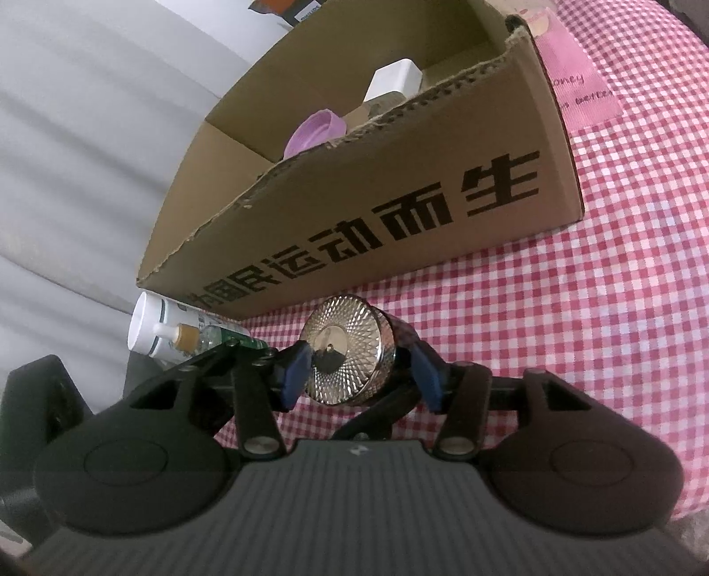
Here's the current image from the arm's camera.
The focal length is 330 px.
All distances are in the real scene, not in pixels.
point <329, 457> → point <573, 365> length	0.126 metres.
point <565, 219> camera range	0.143 metres.
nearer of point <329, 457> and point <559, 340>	Point <329, 457>.
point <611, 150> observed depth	0.141 metres.
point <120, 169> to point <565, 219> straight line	1.466 metres.
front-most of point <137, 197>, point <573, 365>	Point <573, 365>.
